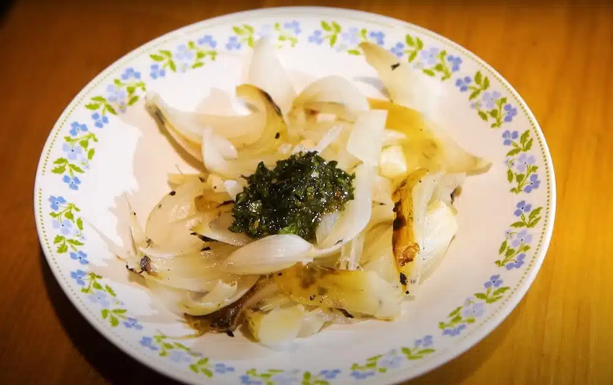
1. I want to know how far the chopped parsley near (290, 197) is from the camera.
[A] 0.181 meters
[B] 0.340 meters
B
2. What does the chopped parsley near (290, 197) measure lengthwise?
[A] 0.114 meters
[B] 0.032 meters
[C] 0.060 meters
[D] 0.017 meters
C
